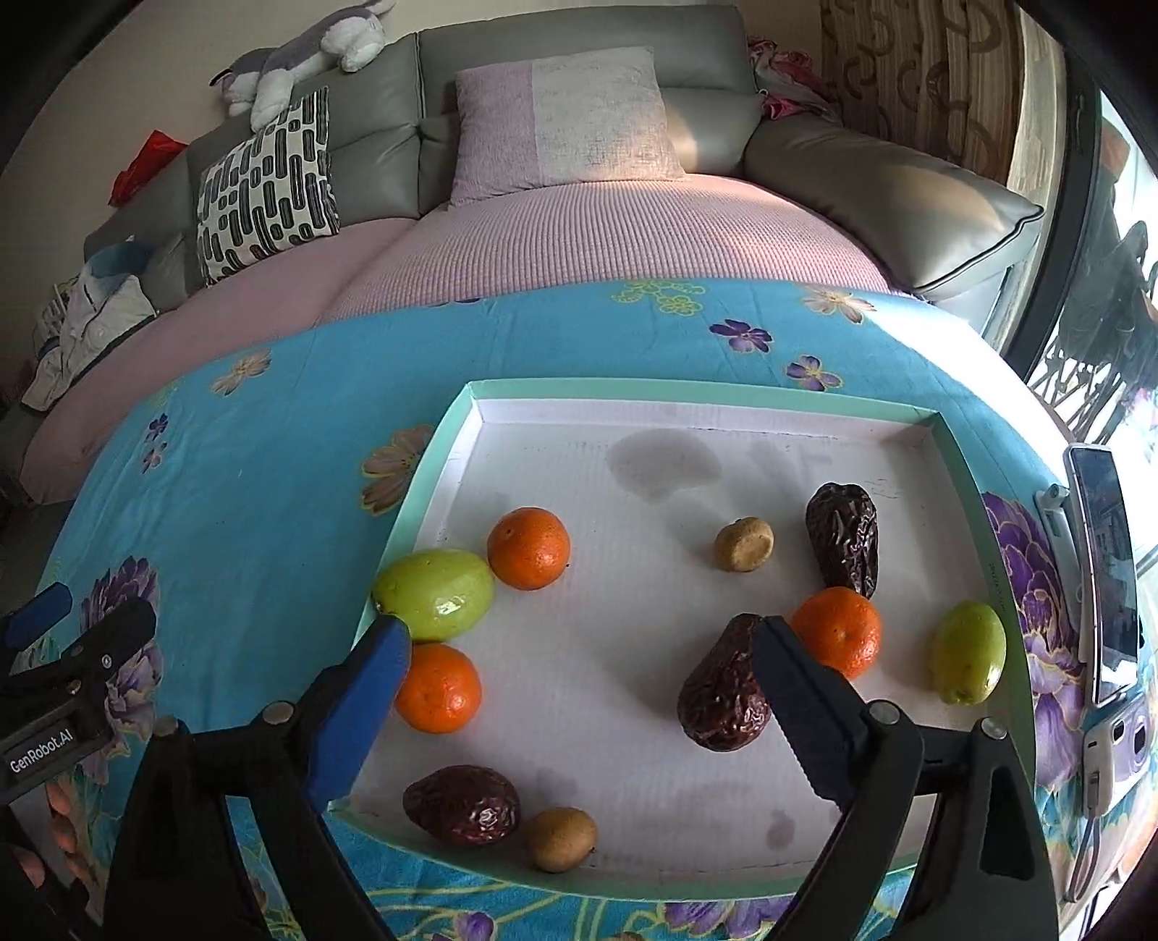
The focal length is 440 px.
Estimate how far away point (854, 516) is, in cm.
16.5
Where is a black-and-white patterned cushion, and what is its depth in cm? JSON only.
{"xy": [263, 200], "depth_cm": 58.7}
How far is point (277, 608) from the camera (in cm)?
20.0
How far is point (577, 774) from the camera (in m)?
0.146
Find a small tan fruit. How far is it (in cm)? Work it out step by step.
Pixel: (742, 547)
Endpoints: (744, 517), (744, 572)
Apparent size = 572 - 517 = 55 px
True size ≈ 2.3 cm
Distance = focal length * true size / apparent size = 440 * 2.3 / 55 = 18.4 cm
